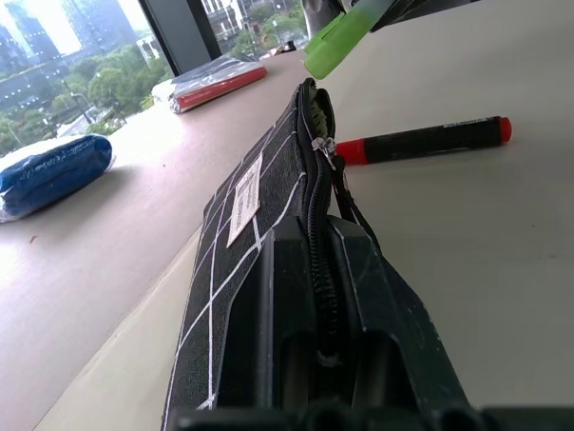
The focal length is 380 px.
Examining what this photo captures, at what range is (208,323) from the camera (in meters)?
0.149

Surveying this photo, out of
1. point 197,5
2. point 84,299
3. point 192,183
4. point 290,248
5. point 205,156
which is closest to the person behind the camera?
point 290,248

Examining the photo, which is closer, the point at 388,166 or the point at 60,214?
the point at 388,166

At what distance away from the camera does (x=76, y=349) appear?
22.1 centimetres

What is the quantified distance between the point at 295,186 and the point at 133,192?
12.55 inches

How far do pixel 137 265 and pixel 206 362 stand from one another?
163 millimetres

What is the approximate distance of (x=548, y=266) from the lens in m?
0.163

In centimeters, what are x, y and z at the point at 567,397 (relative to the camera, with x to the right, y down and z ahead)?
(9.3, 6.0, 12.4)

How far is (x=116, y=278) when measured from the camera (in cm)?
27.0

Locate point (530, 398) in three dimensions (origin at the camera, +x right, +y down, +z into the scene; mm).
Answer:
(83, 62, 127)

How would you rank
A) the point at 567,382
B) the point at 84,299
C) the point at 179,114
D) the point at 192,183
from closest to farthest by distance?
the point at 567,382
the point at 84,299
the point at 192,183
the point at 179,114

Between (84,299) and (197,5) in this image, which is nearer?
(84,299)

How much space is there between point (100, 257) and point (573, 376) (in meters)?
0.307

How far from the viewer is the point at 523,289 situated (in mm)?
159

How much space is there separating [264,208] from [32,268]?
11.19 inches

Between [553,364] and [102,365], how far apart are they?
0.211 metres

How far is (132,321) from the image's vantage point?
0.226m

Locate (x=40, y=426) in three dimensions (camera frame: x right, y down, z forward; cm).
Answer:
(-12.4, 10.6, 18.3)

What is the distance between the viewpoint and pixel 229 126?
0.468m

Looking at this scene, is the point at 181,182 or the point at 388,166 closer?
the point at 388,166

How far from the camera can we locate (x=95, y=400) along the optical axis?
0.185 metres

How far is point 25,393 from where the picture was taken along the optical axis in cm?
20.4

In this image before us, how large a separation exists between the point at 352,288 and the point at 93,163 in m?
0.480
